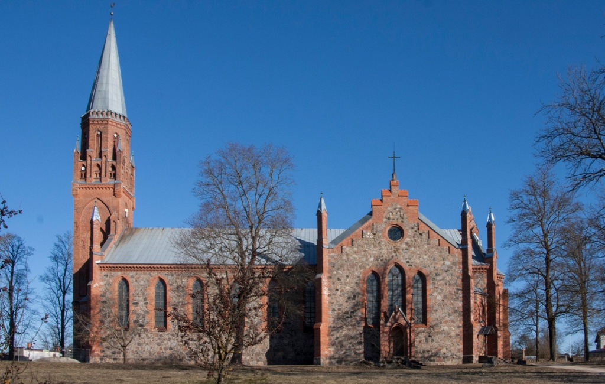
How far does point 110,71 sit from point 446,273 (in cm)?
3134

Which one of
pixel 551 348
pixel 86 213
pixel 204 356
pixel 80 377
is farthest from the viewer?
pixel 86 213

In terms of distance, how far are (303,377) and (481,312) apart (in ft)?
64.6

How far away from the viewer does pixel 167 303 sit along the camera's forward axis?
46812mm

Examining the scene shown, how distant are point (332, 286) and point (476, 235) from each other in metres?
13.1

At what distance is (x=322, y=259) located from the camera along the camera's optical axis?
44.2 meters

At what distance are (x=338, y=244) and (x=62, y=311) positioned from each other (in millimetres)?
31516

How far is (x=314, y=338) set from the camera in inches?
1759

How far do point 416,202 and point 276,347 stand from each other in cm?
1305

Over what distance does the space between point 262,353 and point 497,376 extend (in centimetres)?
1907

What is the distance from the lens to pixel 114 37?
57.9 m

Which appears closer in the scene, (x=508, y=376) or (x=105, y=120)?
(x=508, y=376)

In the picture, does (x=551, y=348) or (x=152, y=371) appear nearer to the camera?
(x=152, y=371)

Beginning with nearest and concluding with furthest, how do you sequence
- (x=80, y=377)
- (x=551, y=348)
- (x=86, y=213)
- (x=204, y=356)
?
(x=204, y=356)
(x=80, y=377)
(x=551, y=348)
(x=86, y=213)

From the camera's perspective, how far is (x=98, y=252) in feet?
156

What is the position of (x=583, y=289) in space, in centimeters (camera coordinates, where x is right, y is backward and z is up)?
(1600, -3981, -553)

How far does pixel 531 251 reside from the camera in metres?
43.3

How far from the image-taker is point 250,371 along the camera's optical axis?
105 feet

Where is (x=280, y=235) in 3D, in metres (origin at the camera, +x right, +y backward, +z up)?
(-1.39, -43.75, -2.72)

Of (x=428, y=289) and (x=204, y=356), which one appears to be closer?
(x=204, y=356)

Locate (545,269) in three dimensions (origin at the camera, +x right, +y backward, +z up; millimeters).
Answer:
(15137, -43531, -4837)

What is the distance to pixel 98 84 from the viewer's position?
55656 mm

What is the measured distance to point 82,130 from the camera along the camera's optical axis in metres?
55.2
